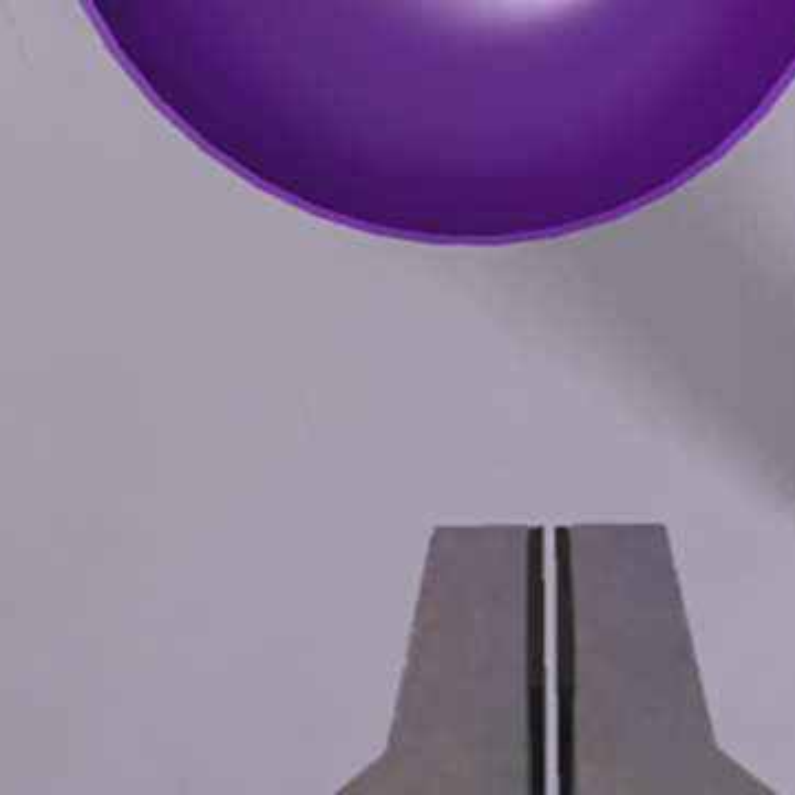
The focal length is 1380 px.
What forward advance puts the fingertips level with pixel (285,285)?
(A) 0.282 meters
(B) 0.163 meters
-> (A) 0.282 meters
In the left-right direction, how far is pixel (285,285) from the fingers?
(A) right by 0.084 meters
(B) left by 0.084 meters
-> (B) left by 0.084 meters
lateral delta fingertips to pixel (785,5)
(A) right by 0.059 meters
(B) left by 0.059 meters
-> (A) right by 0.059 meters
